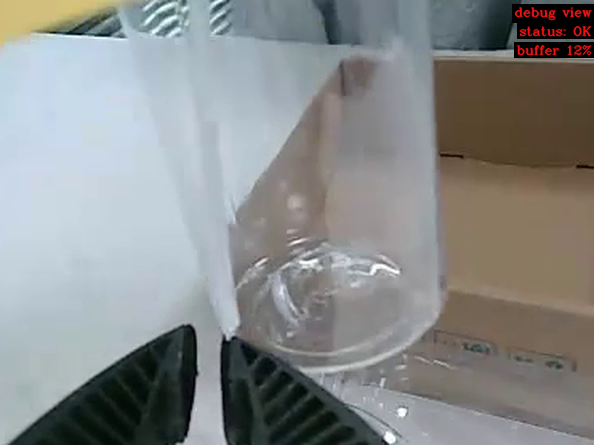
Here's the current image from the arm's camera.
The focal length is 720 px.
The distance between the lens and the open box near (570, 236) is 32 cm.
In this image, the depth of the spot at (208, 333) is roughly 30 cm.
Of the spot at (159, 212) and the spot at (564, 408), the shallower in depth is the spot at (564, 408).
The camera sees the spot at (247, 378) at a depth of 12 cm.
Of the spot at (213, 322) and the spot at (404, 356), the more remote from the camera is the spot at (213, 322).
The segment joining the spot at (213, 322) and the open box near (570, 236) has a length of 16 cm.
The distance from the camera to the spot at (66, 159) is 46 cm.
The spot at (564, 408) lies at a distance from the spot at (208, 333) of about 14 cm.
